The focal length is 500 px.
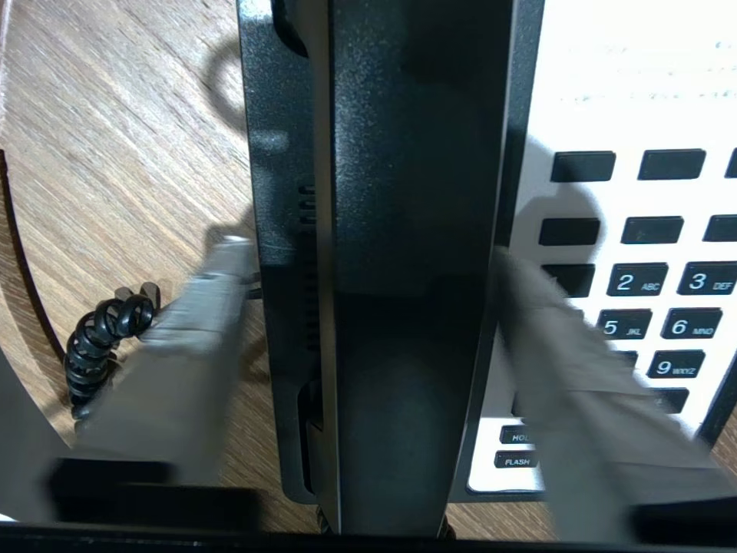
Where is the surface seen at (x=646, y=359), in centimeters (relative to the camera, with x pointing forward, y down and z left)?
(15.8, 2.5, -8.3)

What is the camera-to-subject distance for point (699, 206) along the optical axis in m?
0.14

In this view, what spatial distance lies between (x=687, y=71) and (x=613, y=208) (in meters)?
0.04

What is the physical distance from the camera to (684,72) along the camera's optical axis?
12.3 centimetres

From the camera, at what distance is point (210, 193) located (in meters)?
0.17

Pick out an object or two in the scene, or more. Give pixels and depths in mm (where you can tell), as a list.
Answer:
- handset (414,231)
- keys (646,283): 147 mm

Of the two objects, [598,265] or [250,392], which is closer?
[598,265]

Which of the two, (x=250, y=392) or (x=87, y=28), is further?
(x=250, y=392)

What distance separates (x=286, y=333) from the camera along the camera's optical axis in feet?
0.51

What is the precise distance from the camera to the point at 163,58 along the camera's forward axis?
15.5cm

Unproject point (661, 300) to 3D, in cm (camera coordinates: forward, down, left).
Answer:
(15.0, 0.7, -8.3)

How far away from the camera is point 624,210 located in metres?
0.14

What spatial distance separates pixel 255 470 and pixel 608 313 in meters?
0.15

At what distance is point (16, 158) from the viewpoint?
16.7 centimetres

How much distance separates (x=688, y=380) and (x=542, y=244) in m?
0.07

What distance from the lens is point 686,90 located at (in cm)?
12.5

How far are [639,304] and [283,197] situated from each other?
0.349ft
